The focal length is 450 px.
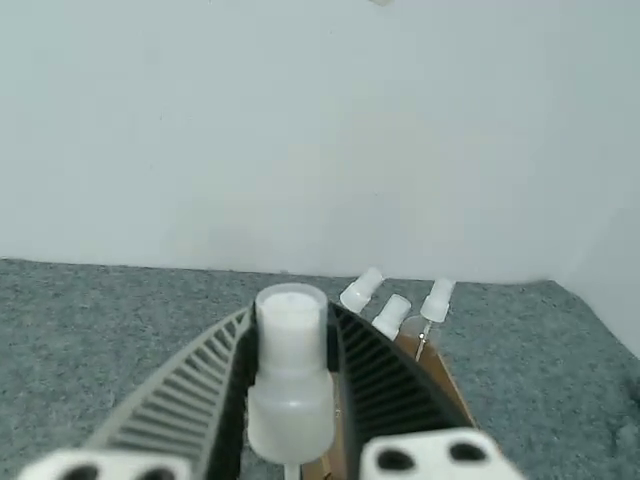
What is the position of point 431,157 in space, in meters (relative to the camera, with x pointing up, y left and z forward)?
(0.102, -0.131, 0.528)

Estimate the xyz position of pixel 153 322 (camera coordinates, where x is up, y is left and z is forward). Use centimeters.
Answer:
(-7.3, 15.6, 42.4)

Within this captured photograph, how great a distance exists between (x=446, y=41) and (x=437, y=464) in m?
0.461

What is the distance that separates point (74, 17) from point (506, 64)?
409 mm

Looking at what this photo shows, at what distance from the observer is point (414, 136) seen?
1.666 feet

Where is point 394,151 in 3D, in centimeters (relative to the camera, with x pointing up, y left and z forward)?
(10.6, -8.5, 51.4)

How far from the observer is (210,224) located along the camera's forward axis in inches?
20.49

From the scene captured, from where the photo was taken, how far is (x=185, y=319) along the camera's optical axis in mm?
436

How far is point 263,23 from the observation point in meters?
0.407

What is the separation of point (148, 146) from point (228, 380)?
405 millimetres

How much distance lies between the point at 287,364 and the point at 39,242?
18.10 inches

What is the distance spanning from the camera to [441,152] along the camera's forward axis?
20.73 inches

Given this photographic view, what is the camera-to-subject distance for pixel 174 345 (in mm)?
405

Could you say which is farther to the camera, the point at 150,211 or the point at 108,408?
the point at 150,211

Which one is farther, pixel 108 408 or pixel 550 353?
pixel 550 353

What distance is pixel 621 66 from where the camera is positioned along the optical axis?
48.8cm

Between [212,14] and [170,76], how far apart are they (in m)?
0.067

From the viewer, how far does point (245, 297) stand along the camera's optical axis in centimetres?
48.7

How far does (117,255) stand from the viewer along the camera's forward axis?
512mm

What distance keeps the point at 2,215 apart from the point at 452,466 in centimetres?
51.5

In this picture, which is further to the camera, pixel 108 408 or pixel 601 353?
pixel 601 353
